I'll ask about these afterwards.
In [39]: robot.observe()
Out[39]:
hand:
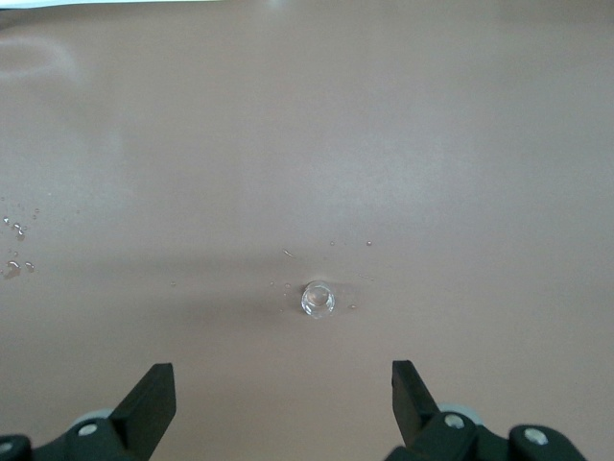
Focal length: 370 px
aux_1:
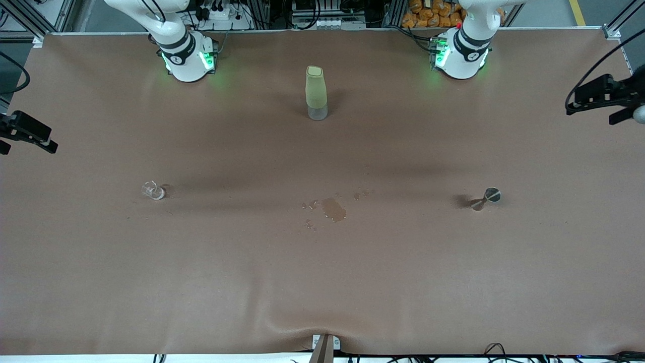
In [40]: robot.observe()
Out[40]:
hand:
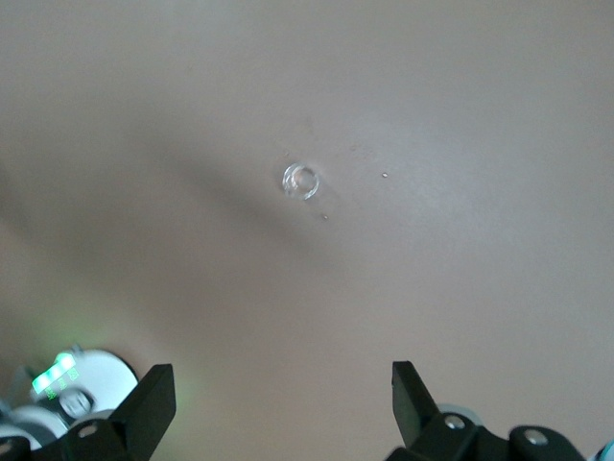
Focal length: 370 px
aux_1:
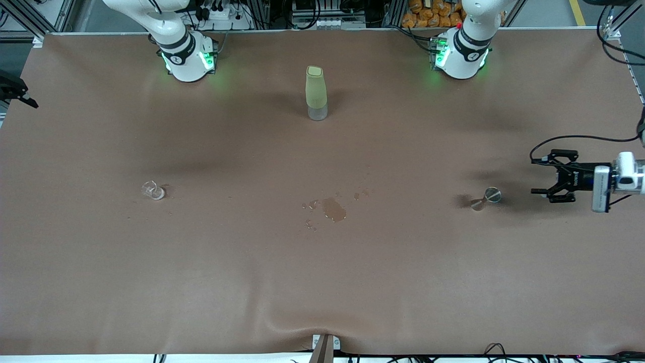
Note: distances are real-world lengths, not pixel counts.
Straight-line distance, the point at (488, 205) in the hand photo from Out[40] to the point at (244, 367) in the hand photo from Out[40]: 0.487 metres.
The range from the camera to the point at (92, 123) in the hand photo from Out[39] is 0.630 metres.
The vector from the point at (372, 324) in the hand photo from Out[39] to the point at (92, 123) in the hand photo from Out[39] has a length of 0.593 metres.
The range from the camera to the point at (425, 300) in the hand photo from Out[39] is 0.642 metres.
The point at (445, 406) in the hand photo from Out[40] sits 0.624 metres from the camera.
